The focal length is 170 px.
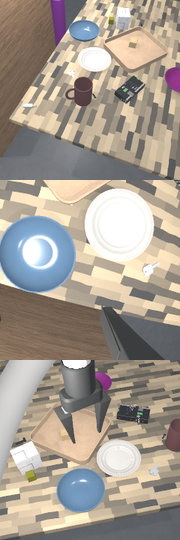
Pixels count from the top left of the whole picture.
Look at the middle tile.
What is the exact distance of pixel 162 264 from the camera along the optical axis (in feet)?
1.378

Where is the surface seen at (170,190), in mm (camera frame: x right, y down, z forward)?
(205, -195, 369)

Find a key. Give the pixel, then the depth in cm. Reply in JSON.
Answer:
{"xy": [149, 268], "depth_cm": 41.5}

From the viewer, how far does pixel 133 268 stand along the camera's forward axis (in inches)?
16.19

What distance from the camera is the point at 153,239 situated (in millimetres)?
398

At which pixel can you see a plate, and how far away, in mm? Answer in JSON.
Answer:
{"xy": [119, 225], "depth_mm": 372}

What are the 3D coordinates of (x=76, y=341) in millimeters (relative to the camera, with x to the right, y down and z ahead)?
(-56, 323, 731)

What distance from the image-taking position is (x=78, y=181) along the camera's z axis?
1.093 ft

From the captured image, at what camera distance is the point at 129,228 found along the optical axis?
378 mm

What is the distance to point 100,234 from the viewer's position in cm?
37.0

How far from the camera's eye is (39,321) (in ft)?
2.553

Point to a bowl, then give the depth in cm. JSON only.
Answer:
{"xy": [37, 253], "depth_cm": 36.3}

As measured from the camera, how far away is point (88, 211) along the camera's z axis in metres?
0.342
